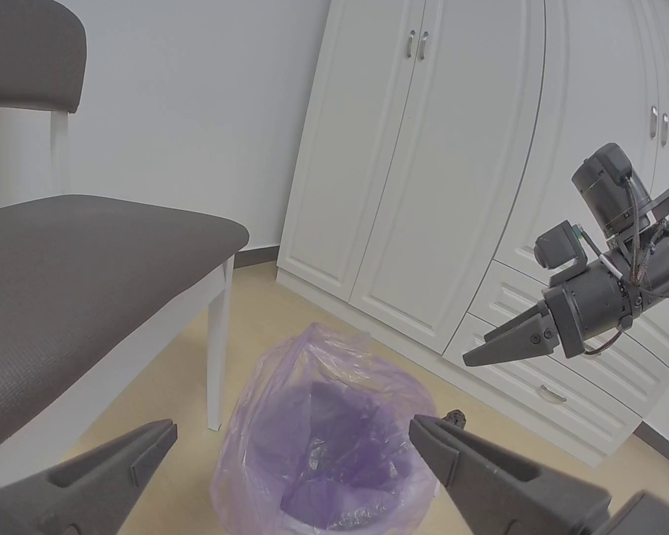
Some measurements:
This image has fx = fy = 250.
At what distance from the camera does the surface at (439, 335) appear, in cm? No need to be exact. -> I'd say 84cm.
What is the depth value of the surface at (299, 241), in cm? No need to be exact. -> About 110cm from the camera.
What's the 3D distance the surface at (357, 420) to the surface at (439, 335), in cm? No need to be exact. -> Somewhere around 60cm.
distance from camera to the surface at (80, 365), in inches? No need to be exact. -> Roughly 3in from the viewpoint.
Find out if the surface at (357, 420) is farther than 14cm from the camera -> yep
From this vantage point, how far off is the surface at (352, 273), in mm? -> 987mm, roughly.
